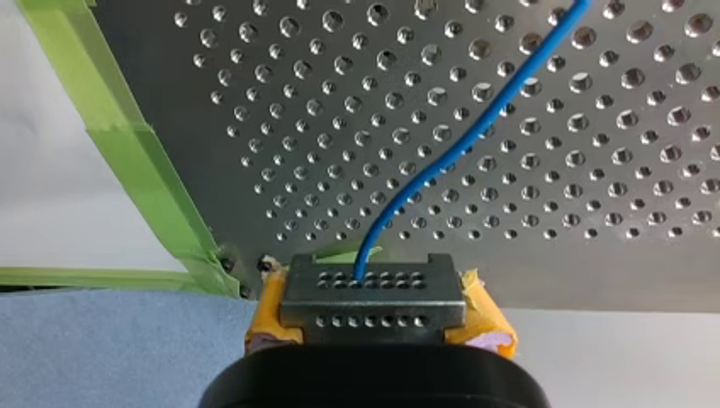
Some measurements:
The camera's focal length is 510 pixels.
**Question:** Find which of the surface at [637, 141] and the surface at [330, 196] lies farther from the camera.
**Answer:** surface at [330, 196]

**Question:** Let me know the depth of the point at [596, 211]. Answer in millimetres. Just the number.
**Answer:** 267

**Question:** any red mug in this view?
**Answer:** No, there's no red mug in view.

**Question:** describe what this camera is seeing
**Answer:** A metal gripper with yellow-orange material on its sides is at the lower end of a blue cable, in front of a perforated metal plate with green tape along its left side.

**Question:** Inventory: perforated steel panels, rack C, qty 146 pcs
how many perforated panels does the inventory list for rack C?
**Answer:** 146 pcs

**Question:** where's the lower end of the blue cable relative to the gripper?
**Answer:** The lower end of the blue cable is at the metal gripper jaws, among their holes.

